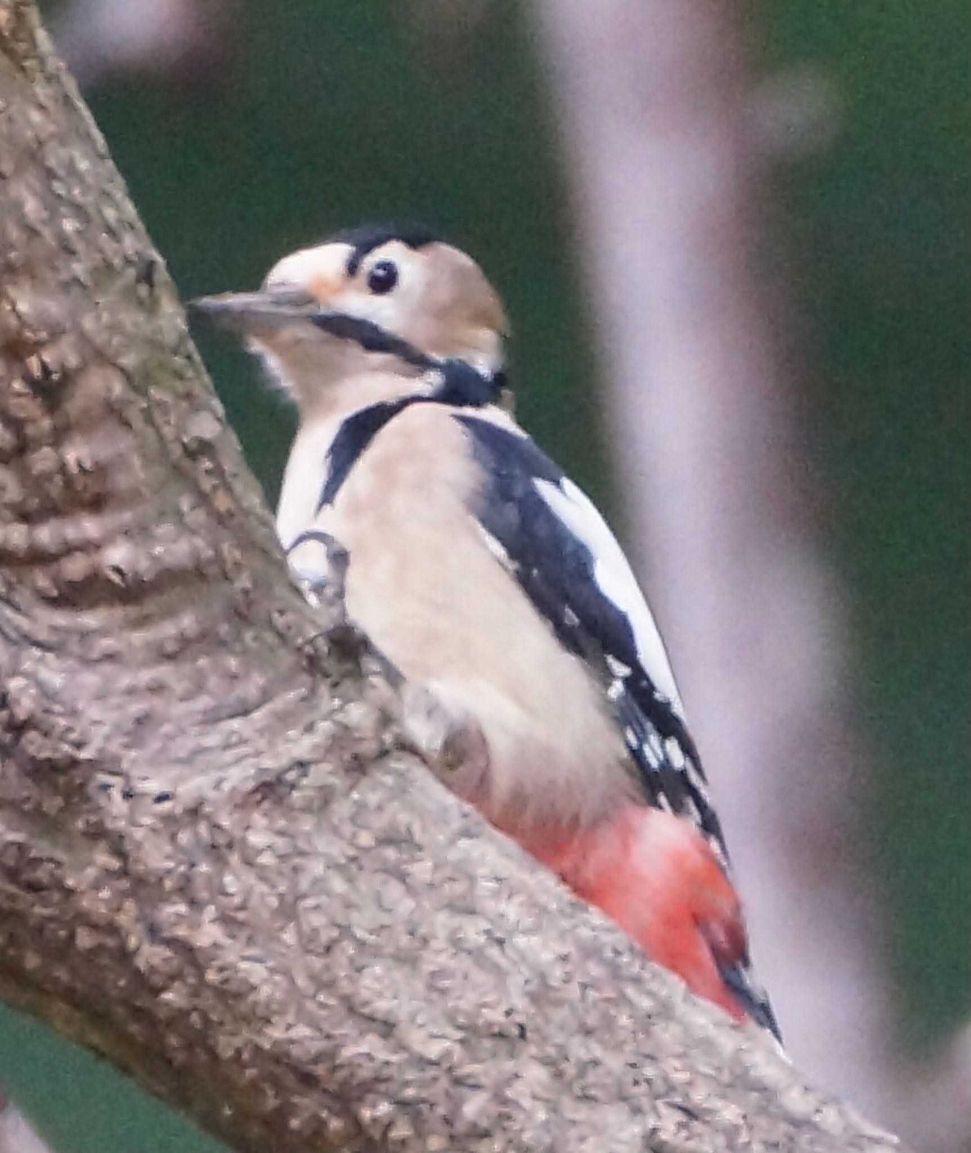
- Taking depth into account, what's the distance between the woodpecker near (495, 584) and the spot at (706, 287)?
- About 140 mm, straight-line.
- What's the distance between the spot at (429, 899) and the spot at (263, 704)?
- Close to 37 mm.
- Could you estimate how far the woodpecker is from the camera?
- Looks like 536 mm.
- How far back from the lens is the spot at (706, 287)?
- About 647 mm from the camera.
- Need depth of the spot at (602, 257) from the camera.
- Maybe 664 mm.
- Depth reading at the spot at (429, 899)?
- Its depth is about 398 mm.
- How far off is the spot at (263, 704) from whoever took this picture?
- 399 mm, roughly.
